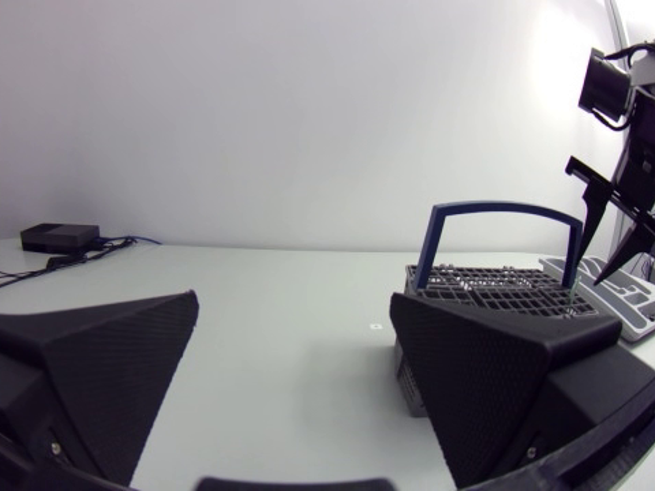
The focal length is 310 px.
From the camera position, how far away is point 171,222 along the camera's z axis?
756mm

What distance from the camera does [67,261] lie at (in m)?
0.534

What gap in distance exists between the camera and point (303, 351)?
1.283 ft

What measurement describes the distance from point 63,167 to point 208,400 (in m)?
0.856

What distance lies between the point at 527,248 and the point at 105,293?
120.4 centimetres

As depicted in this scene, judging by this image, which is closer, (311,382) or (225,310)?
(311,382)

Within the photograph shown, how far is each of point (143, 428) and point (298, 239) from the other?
0.751 m

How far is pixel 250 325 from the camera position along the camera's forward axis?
44.2 cm

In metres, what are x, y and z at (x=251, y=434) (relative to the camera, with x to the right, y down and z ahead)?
(-0.066, 0.181, 0.248)

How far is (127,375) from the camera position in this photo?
0.059m

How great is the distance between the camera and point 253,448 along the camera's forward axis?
23.2 cm

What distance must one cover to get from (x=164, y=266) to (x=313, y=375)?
0.447 meters

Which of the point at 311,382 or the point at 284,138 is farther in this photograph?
the point at 284,138

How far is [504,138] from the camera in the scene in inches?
31.12

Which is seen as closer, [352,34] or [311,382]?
[311,382]

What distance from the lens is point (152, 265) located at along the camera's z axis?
0.614 m

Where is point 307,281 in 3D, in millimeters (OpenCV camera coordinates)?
(-39, 73, 616)
